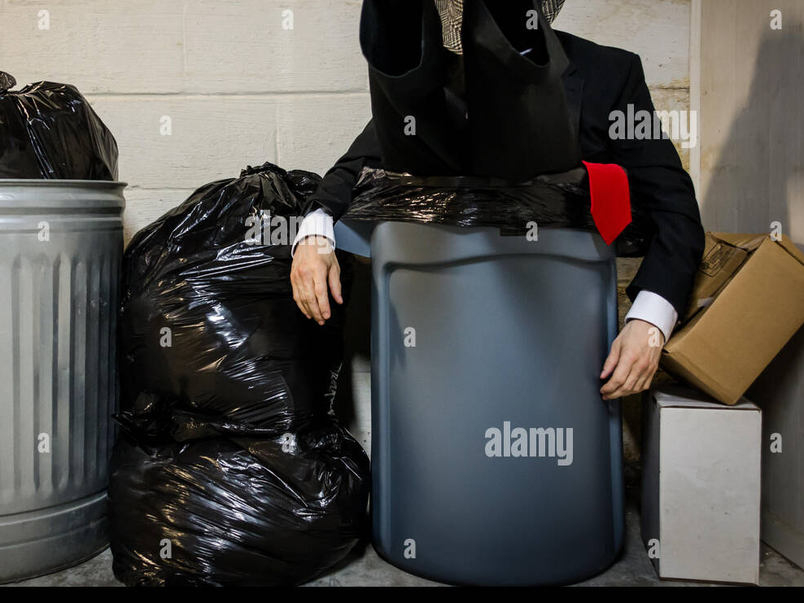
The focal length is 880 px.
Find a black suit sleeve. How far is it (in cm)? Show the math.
Location: (660, 202)
Opposite edges: (631, 56), (681, 312)
Size in pixels = √((681 - 631)² + (312 - 56)²) = 261 px
Physical size ≈ 45.9 cm
Depth = focal length × physical size / size in pixels = 880 × 45.9 / 261 = 154.8 cm
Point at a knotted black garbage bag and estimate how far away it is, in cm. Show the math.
Location: (225, 314)
Opposite edges: (211, 433), (245, 170)
Size in pixels = √((245 - 211)² + (433 - 170)²) = 265 px
Physical size ≈ 49.9 cm
Depth = focal length × physical size / size in pixels = 880 × 49.9 / 265 = 165.7 cm
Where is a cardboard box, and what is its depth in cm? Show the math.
Location: (701, 487)
Opposite edges: (692, 389), (709, 580)
Size in pixels = √((709 - 692)² + (580 - 389)²) = 192 px
Physical size ≈ 34.0 cm
Depth = focal length × physical size / size in pixels = 880 × 34.0 / 192 = 155.8 cm
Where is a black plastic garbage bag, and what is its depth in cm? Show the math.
Location: (488, 203)
Opposite edges: (352, 193), (651, 220)
Size in pixels = √((651 - 352)² + (220 - 193)²) = 300 px
Physical size ≈ 50.2 cm
Depth = focal length × physical size / size in pixels = 880 × 50.2 / 300 = 147.3 cm
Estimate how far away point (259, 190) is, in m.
1.75
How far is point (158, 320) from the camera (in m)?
1.66
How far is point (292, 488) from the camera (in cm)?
158.0
